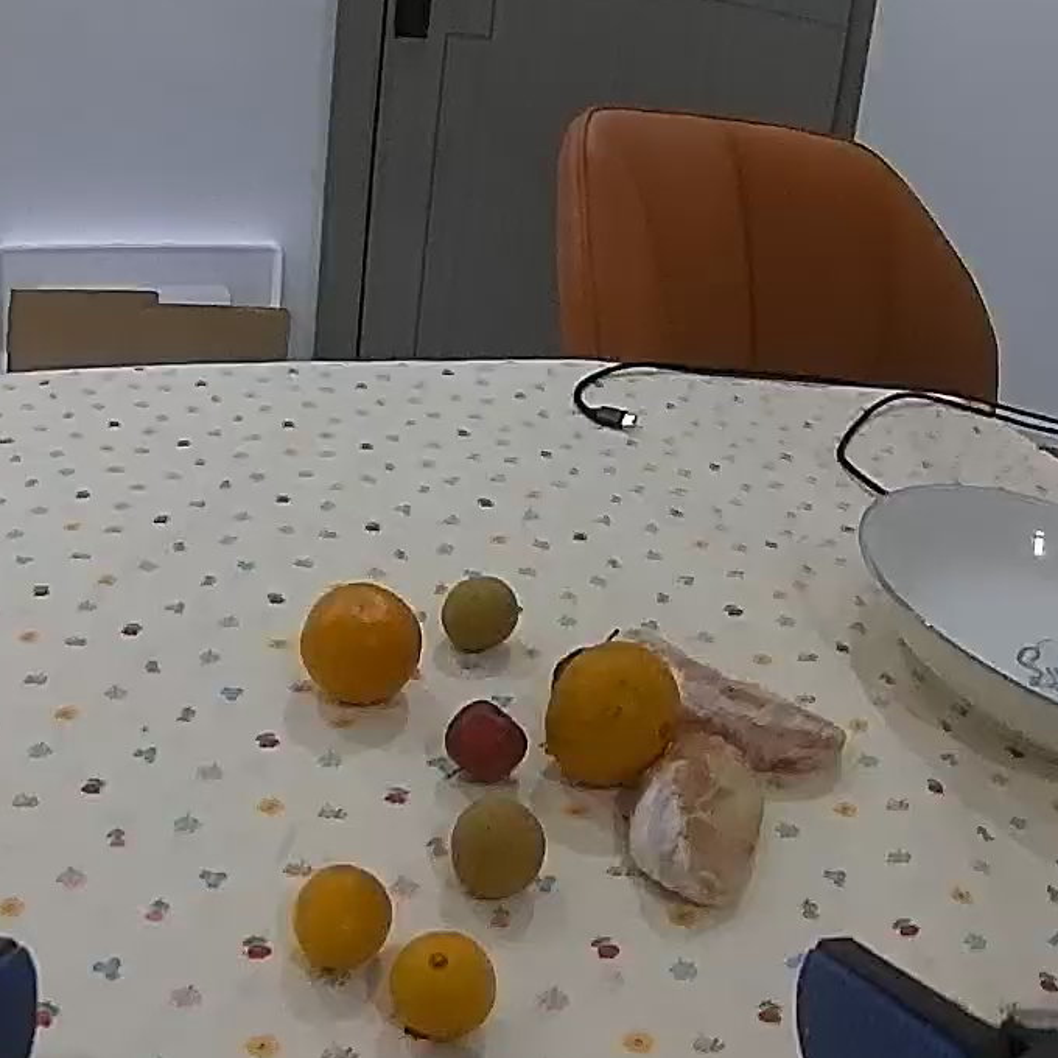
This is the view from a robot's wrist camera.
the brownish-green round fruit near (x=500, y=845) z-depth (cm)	30
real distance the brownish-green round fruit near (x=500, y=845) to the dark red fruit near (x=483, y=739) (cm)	5
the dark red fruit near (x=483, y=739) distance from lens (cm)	34
